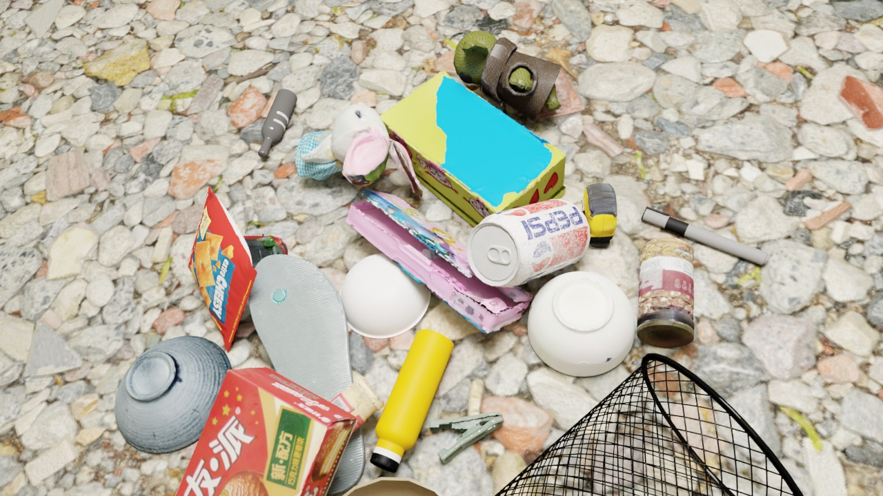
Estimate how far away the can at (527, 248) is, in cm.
67.8
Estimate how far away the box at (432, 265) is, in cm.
71.9
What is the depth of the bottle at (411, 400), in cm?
65.1
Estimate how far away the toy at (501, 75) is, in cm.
82.3
